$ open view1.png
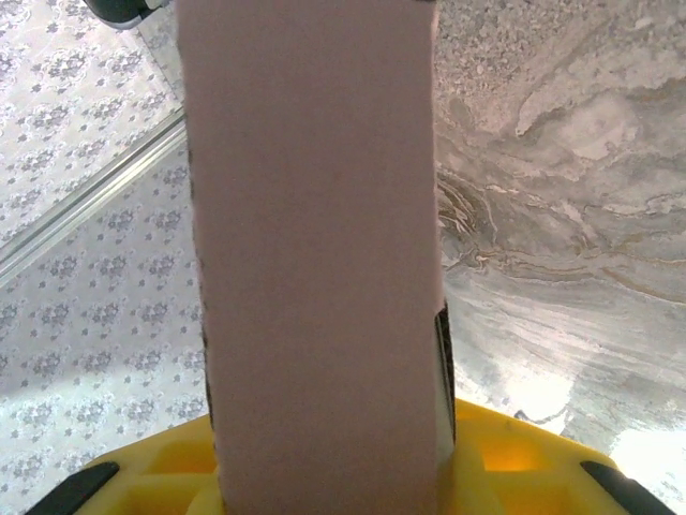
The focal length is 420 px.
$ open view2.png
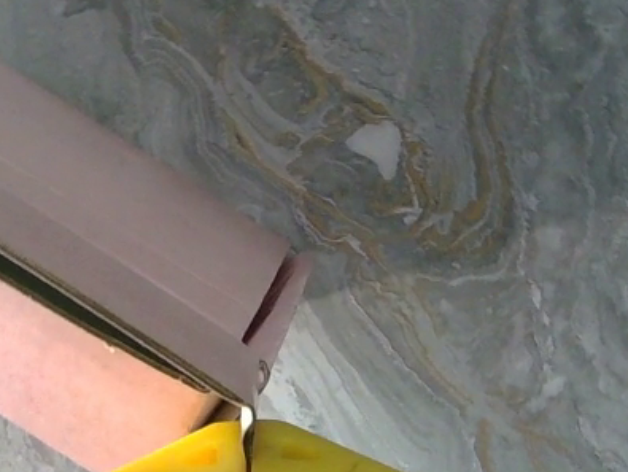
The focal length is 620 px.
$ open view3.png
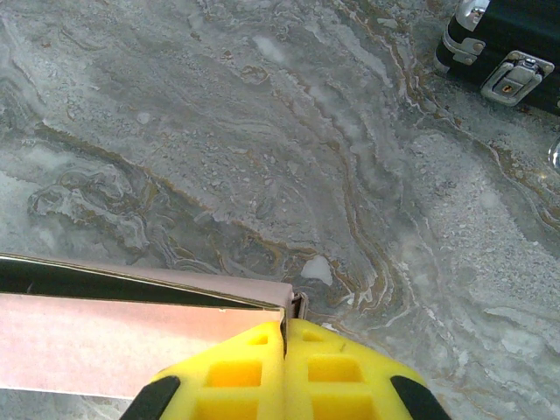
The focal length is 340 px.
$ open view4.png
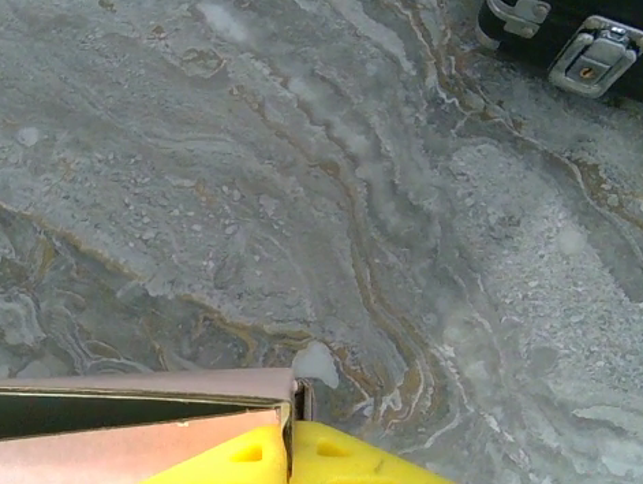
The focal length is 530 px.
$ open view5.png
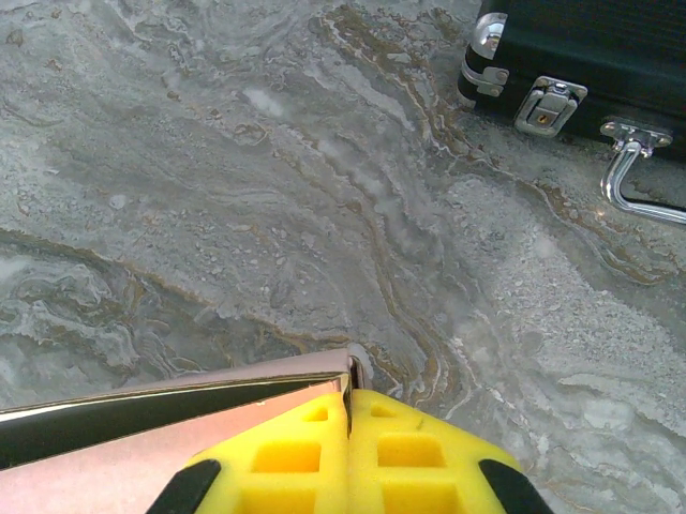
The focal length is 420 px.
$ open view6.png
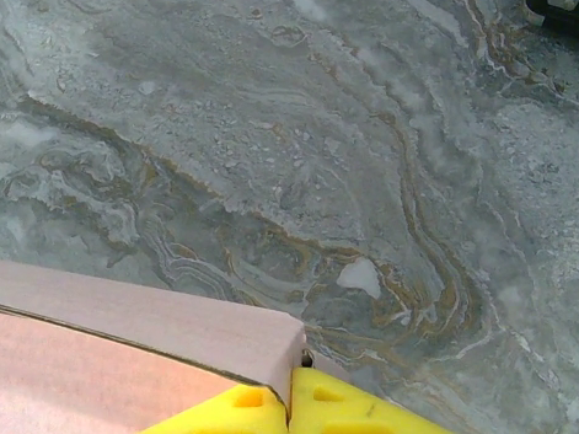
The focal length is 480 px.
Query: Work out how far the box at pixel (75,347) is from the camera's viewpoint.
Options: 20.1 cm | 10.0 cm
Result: 10.0 cm
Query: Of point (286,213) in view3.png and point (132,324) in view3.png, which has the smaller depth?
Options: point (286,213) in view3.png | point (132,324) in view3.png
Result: point (132,324) in view3.png
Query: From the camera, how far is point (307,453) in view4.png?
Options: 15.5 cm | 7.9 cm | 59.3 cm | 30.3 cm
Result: 7.9 cm
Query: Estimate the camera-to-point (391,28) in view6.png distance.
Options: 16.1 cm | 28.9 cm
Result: 28.9 cm
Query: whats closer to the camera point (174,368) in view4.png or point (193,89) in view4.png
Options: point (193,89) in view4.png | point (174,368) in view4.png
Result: point (174,368) in view4.png
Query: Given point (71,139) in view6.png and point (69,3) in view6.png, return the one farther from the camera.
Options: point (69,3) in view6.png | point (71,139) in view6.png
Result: point (69,3) in view6.png
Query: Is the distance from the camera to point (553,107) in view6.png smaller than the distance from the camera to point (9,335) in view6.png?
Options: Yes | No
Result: No
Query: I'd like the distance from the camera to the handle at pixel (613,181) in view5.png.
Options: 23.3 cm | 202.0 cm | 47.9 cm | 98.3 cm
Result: 23.3 cm
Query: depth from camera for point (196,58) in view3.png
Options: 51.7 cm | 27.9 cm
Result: 27.9 cm
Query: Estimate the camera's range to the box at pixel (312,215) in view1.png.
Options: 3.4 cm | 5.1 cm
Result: 5.1 cm
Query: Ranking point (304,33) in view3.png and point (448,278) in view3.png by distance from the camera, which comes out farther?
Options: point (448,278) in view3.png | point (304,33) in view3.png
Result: point (304,33) in view3.png
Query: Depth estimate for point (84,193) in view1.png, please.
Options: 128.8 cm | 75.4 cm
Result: 75.4 cm
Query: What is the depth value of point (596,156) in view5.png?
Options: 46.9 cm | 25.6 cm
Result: 25.6 cm
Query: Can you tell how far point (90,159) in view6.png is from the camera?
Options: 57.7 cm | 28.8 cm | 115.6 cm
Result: 28.8 cm
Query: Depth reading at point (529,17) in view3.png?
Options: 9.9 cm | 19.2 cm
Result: 19.2 cm
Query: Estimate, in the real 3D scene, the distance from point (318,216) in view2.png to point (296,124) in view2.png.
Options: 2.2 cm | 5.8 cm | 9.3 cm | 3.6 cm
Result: 3.6 cm
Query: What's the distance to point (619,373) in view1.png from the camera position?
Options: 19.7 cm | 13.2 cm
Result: 19.7 cm
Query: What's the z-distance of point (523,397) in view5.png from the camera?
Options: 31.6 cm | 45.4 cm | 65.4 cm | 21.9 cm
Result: 21.9 cm
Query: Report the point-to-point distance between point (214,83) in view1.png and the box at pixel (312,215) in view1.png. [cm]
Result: 1.9 cm
